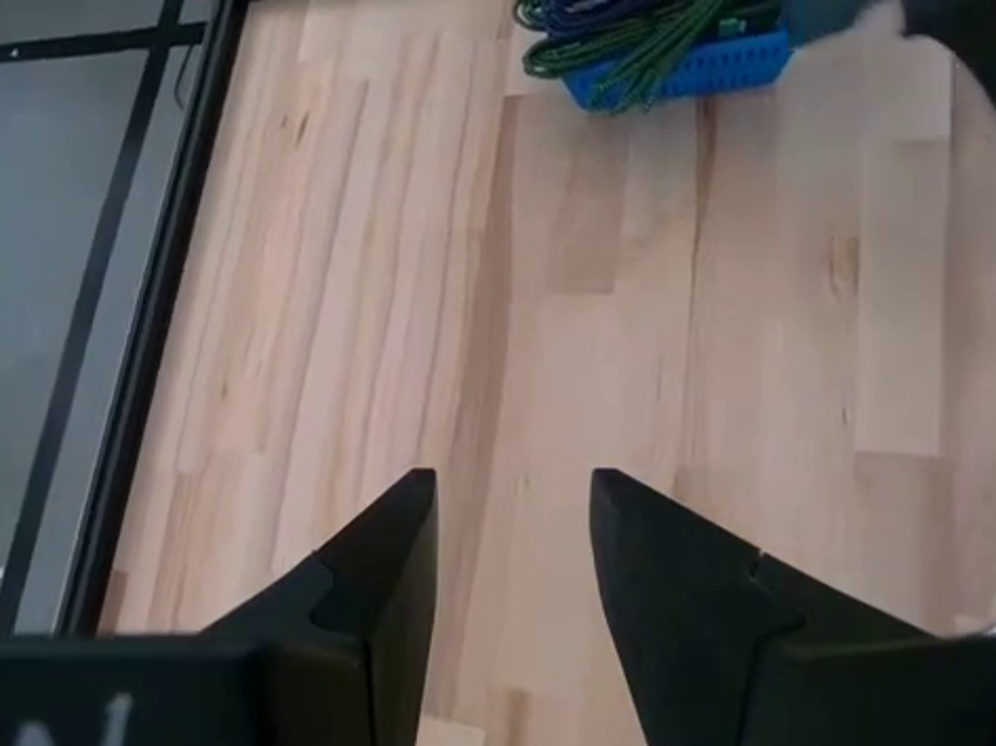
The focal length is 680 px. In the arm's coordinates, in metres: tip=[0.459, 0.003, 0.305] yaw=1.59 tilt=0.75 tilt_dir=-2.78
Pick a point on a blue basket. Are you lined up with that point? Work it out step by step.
Blue basket: pixel (738, 64)
Going straight down, the gripper lands at: (635, 594)
Offset right in the picture ≈ 0.089 m
Offset up in the picture ≈ 0.300 m
Picture right, in the arm's axes = (cos(yaw), sin(yaw)) = (cos(1.59), sin(1.59)) = (-0.019, 1.000)
Picture up, in the arm's axes = (-sin(yaw), cos(yaw)) = (-1.000, -0.019)
Move = offset right * picture right + offset up * picture up = 0.089 * (-0.019, 1.000) + 0.300 * (-1.000, -0.019) = (-0.302, 0.083) m
Target = tip + move = (0.459, 0.003) + (-0.302, 0.083) = (0.157, 0.086) m
Length of the move = sqrt((-0.302)^2 + 0.083^2) = 0.313 m
Lined up (within 0.02 m)? 0.313 >= 0.02, so no
